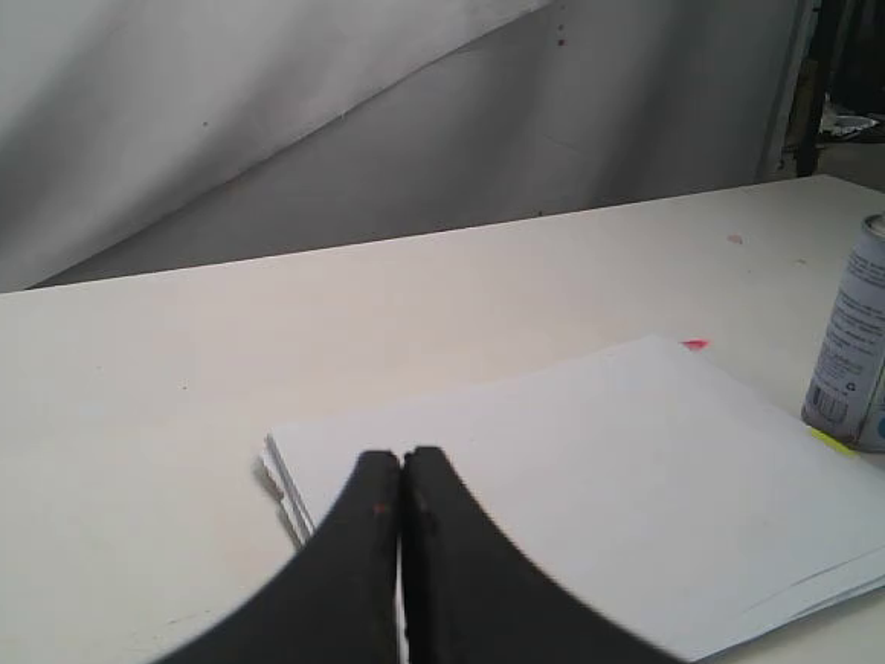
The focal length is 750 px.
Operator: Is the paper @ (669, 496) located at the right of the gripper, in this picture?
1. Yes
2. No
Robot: 1.
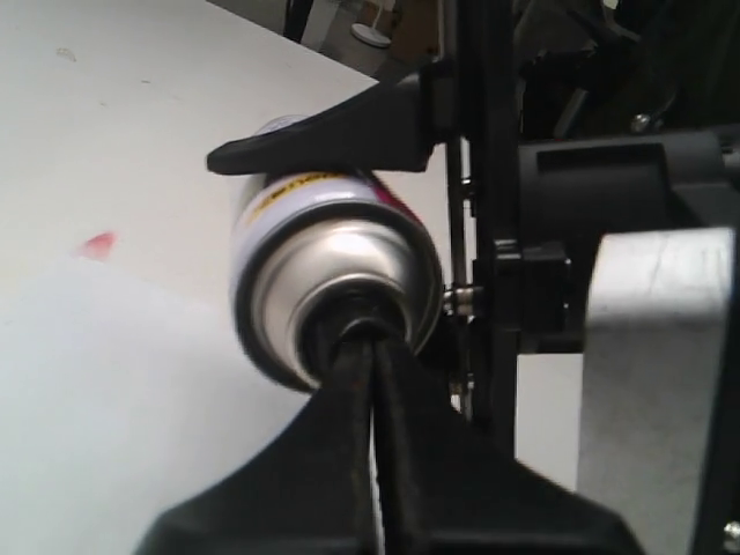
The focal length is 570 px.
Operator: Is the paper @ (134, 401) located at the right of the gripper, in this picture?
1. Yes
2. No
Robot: 2.
